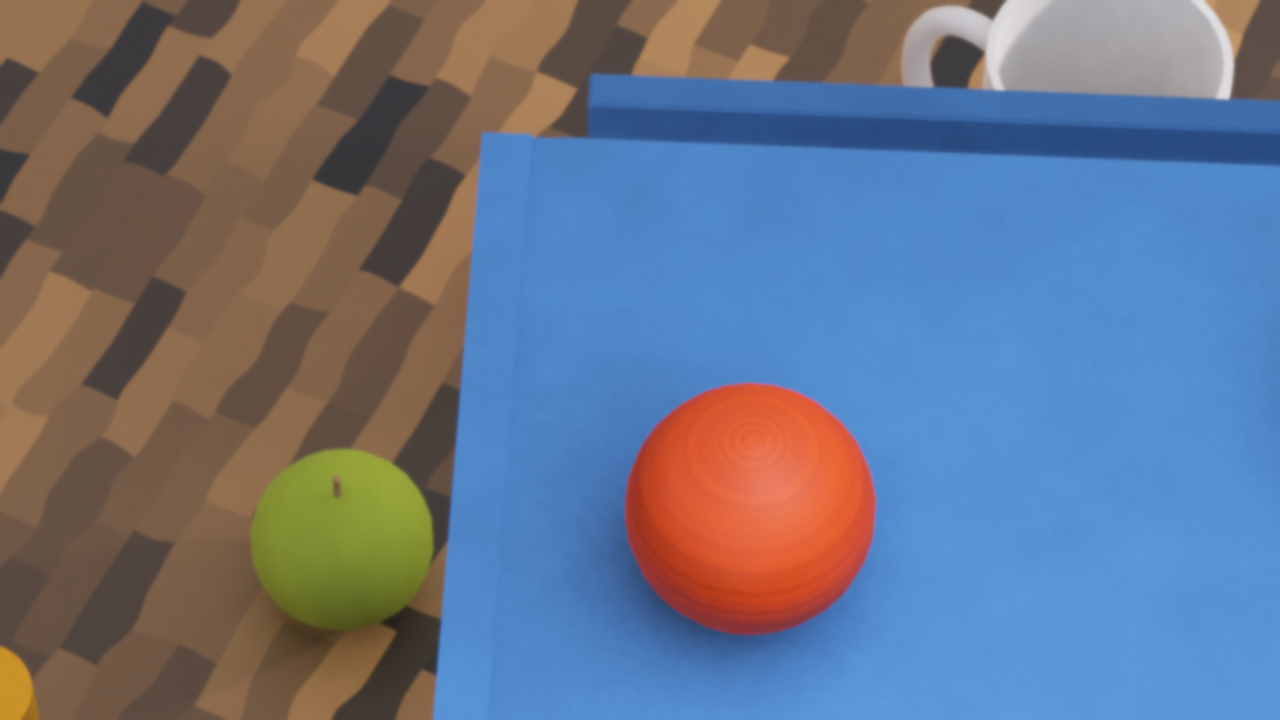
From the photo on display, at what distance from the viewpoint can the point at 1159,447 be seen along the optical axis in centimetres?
105.6

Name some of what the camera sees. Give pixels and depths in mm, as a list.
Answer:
- ball [750, 509]: 984 mm

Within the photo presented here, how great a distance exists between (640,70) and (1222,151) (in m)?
0.39

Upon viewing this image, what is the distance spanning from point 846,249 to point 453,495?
118mm

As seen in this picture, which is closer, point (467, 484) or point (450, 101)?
point (467, 484)

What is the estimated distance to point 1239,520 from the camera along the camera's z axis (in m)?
1.04

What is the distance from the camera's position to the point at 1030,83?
1.58 metres

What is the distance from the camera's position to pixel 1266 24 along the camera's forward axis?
1666 mm

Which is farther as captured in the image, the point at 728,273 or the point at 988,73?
the point at 988,73

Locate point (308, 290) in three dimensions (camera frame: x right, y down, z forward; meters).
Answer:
(-0.118, -0.025, 1.597)

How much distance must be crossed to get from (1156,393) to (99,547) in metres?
0.57

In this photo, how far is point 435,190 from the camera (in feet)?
5.32

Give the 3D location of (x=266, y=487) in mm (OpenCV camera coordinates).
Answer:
(-129, 44, 1550)

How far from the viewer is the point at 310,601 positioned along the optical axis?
148.3cm

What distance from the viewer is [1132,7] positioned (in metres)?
1.55

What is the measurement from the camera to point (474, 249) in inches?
42.79

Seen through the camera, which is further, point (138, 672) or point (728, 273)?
point (138, 672)

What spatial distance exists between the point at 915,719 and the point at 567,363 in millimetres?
126
